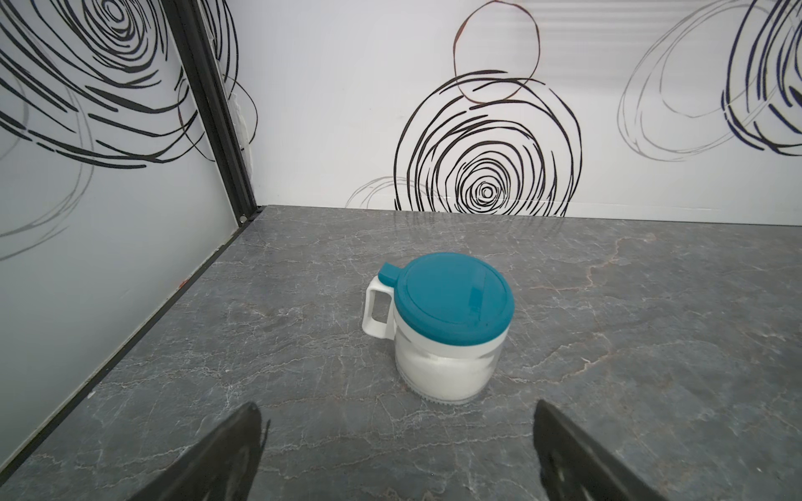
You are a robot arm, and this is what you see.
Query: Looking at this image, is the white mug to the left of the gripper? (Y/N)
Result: N.
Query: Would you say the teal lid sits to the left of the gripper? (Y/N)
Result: N.
